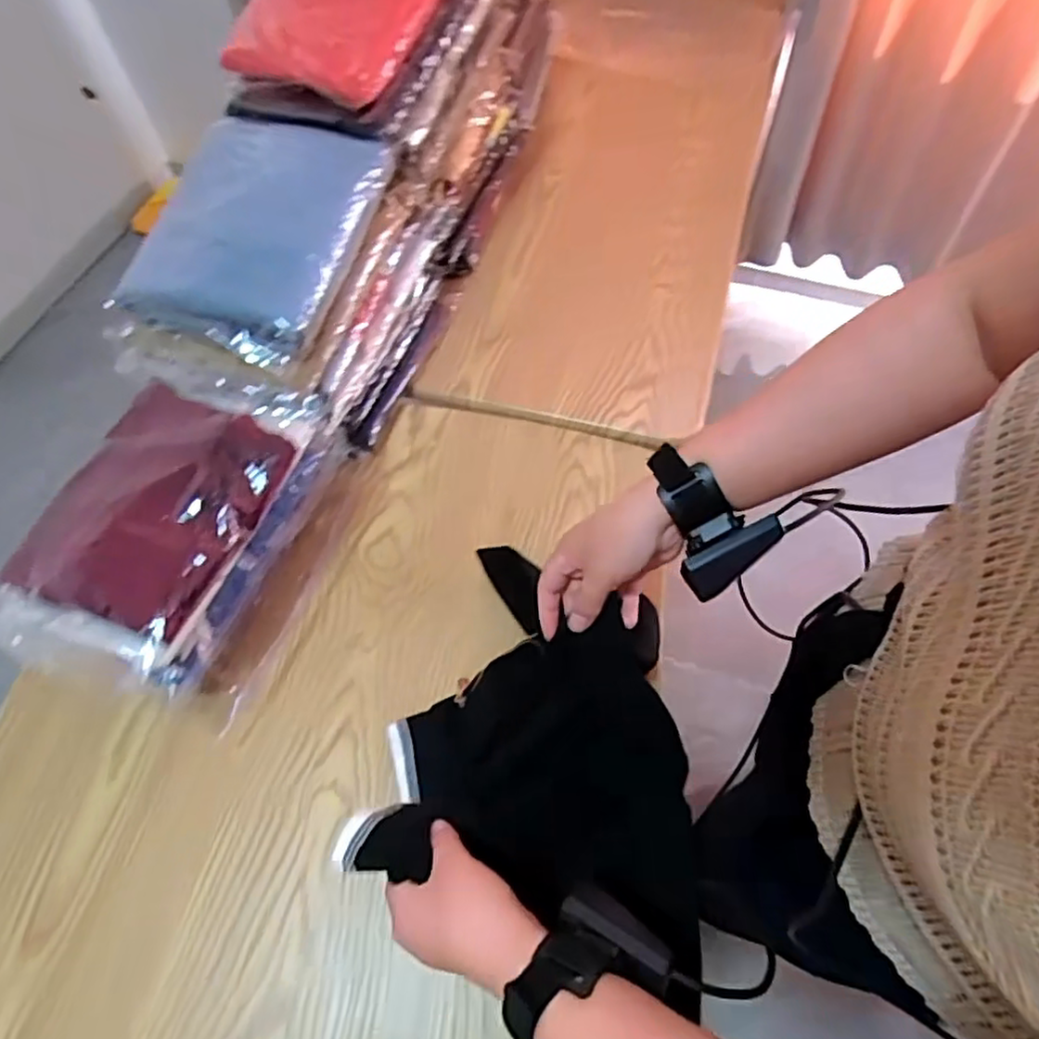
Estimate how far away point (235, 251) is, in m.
0.59
